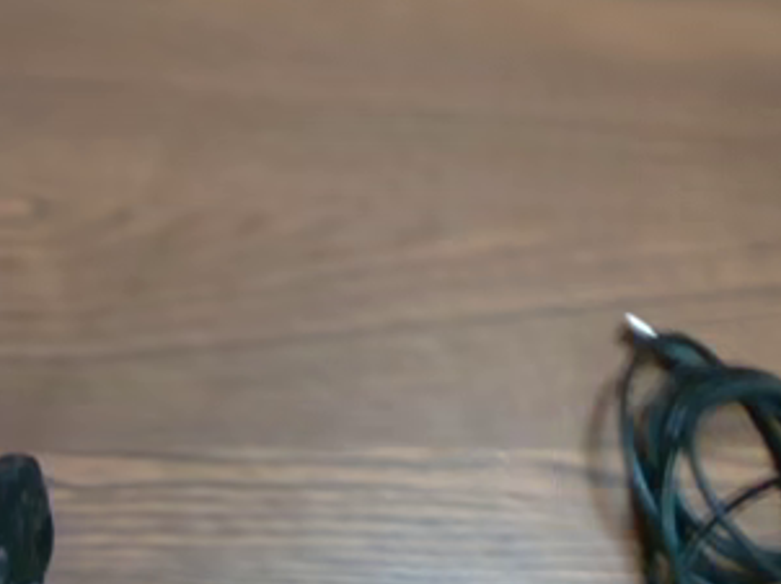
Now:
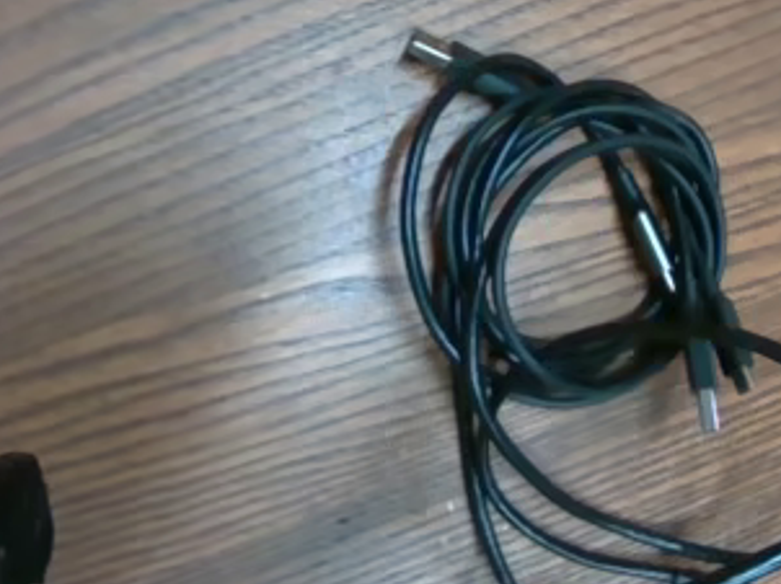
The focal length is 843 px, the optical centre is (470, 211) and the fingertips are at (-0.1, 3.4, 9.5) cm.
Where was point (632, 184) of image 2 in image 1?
out of view
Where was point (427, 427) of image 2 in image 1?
out of view
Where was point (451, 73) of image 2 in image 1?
[650, 352]
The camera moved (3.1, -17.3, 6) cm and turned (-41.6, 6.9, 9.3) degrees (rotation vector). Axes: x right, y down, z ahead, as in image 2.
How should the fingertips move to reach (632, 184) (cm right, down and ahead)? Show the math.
In image 1: out of view, so can't triangulate
Depth by eye ≈ 28.2 cm
Right of the camera = (x − centre x) × depth / focal length = (632 − 470) × 28.2 / 843 = 5.4 cm
Down from the camera = (y − centre y) × depth / focal length = (184 − 211) × 28.2 / 843 = -0.9 cm
From the fingertips = (right, down, depth) − fingertips = (5.4, -0.9, 28.2) − (-0.1, 3.4, 9.5) = (5.5, -4.3, 18.7) cm
Would closing now pinch that exact spot? no
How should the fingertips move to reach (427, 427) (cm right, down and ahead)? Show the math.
In image 1: out of view, so can't triangulate
Depth by eye ≈ 26.4 cm
Right of the camera = (x − centre x) × depth / focal length = (427 − 470) × 26.4 / 843 = -1.3 cm
Down from the camera = (y − centre y) × depth / focal length = (427 − 211) × 26.4 / 843 = 6.8 cm
From the fingertips = (right, down, depth) − fingertips = (-1.3, 6.8, 26.4) − (-0.1, 3.4, 9.5) = (-1.2, 3.4, 16.9) cm
Would closing now pinch that exact spot? no
